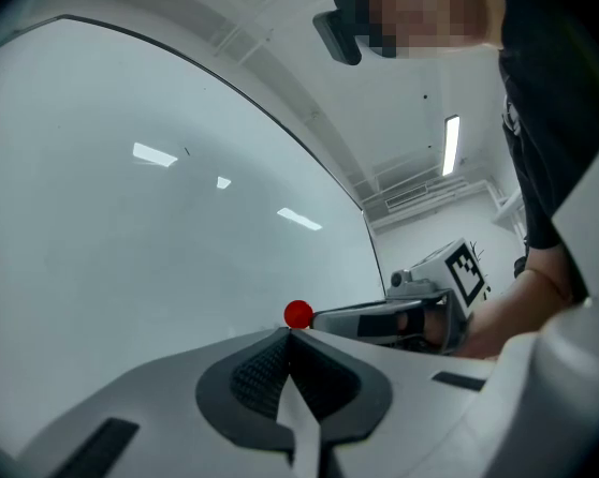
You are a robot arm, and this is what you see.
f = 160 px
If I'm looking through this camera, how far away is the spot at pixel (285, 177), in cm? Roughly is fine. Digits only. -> 30
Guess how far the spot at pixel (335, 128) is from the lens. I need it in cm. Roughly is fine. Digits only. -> 209
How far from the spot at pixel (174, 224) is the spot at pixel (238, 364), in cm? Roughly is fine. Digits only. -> 12
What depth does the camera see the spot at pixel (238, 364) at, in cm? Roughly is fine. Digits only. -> 6
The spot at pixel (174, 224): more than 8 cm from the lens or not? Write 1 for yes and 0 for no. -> 1
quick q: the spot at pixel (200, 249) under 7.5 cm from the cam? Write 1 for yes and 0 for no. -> 0
